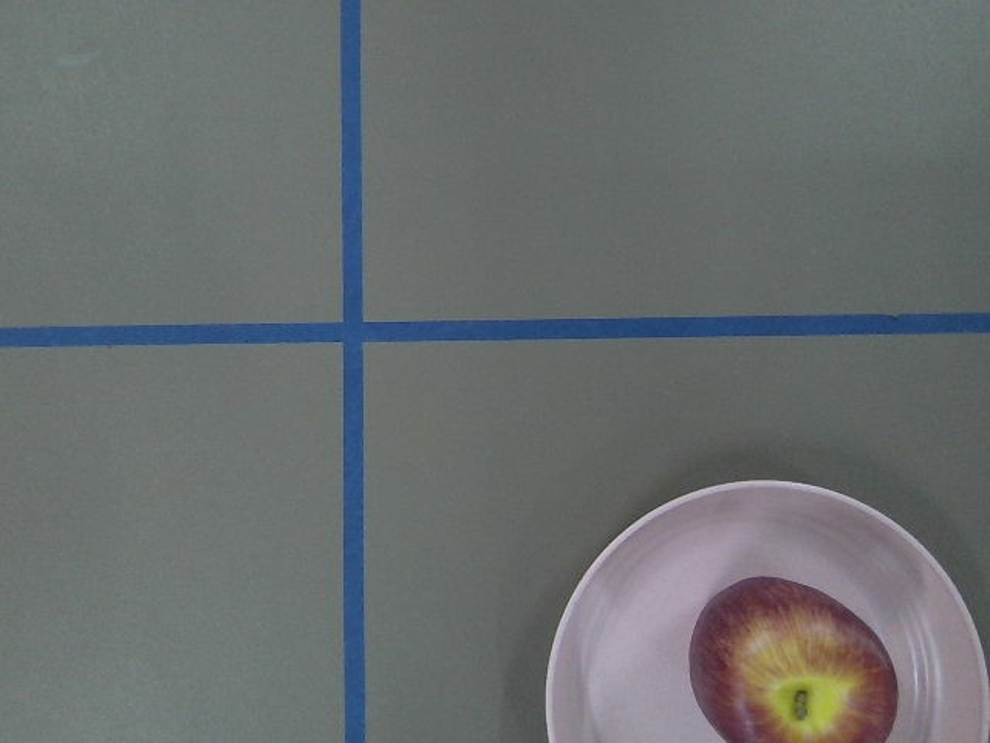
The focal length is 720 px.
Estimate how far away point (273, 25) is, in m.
0.37
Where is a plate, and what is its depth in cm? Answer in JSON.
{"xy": [616, 680], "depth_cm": 34.7}
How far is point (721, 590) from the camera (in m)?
0.35
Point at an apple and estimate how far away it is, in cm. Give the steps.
Location: (789, 669)
Edges: (689, 659), (890, 659)
Size in pixels = 890 − 689 = 201 px
True size ≈ 7.8 cm
Distance = focal length × true size ÷ size in pixels = 720 × 7.8 ÷ 201 = 27.9 cm
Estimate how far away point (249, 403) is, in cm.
36.1
